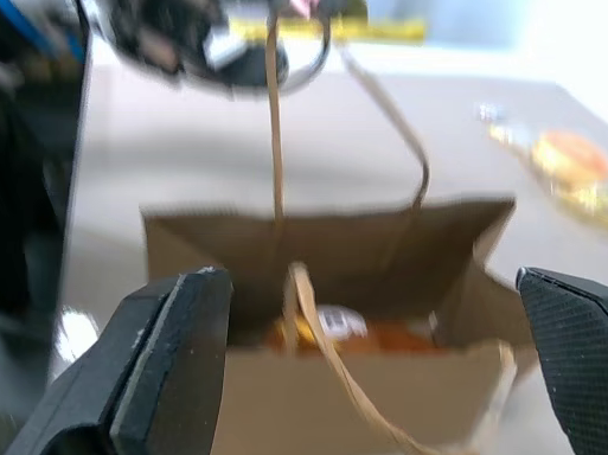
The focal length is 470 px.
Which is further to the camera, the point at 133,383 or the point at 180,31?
the point at 180,31

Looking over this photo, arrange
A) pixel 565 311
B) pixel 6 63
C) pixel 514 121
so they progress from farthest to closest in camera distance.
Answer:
pixel 514 121, pixel 6 63, pixel 565 311

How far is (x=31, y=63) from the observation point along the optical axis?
14.26 inches

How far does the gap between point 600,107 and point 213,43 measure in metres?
0.755

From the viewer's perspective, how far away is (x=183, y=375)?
68 mm

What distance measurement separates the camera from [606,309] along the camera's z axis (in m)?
0.071

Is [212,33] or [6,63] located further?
[6,63]

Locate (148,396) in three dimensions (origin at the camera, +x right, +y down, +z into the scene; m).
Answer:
(-0.019, 0.021, 0.059)

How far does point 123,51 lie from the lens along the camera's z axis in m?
0.261

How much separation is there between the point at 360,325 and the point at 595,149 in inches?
17.88

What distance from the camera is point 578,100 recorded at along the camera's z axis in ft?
2.390

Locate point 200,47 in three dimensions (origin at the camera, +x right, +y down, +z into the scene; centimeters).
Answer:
(-5.7, -9.9, 26.1)

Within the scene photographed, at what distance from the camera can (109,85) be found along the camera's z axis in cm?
55.1

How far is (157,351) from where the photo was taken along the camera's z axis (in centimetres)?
6.5

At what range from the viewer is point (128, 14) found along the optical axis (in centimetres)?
23.8

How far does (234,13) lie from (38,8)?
0.531 feet

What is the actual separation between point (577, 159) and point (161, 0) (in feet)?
1.641

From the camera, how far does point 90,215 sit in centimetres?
39.4

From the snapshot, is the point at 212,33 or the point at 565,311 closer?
the point at 565,311

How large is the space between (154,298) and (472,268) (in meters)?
0.255

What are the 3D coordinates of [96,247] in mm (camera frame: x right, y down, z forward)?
(-161, 15, 368)

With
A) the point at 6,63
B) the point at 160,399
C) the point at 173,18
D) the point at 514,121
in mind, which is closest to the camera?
the point at 160,399
